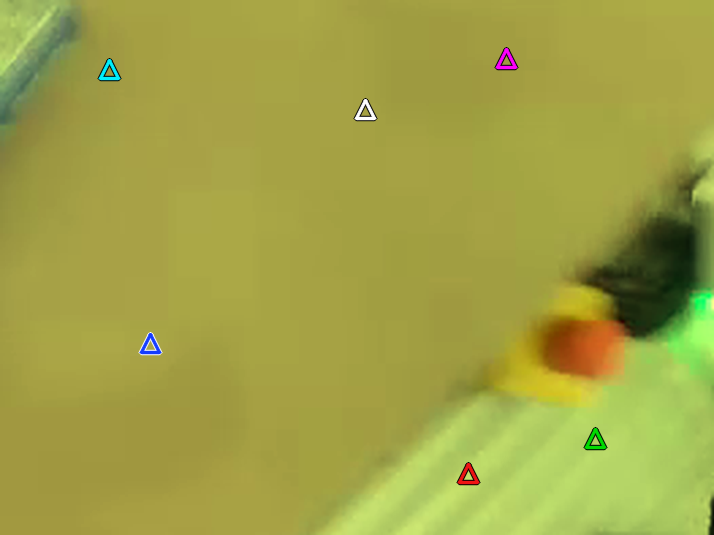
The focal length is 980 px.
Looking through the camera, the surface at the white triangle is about 43.5 centimetres away.
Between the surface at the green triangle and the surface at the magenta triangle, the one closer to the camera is the surface at the magenta triangle.
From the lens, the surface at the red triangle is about 61.9 centimetres away.
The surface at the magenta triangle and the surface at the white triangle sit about 8.7 centimetres from each other.
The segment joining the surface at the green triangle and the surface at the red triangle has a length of 11.1 centimetres.
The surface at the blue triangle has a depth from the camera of 38.5 centimetres.
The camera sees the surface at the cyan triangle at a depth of 37.8 centimetres.
